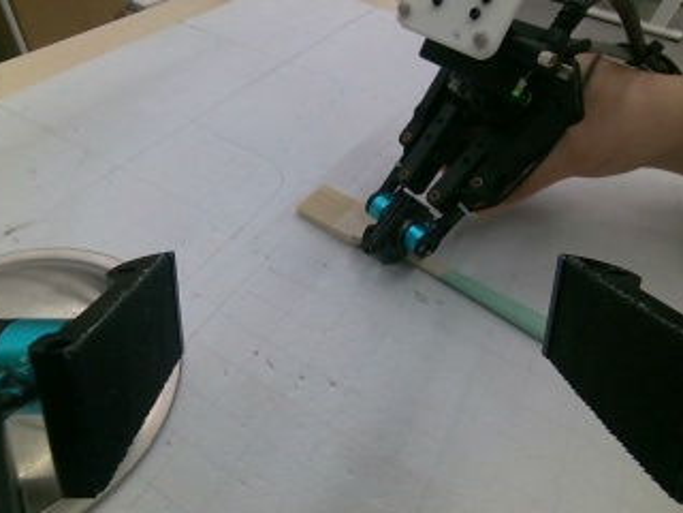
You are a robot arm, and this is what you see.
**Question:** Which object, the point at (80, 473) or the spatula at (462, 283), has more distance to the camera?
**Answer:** The spatula at (462, 283)

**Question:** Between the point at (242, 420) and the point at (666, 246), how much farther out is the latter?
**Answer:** 122 mm

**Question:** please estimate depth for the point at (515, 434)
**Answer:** 211 mm

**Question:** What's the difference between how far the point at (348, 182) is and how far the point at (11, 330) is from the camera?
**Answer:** 245 mm

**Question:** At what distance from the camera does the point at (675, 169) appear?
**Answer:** 275 mm

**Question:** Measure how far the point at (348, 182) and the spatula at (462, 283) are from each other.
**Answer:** 105 mm

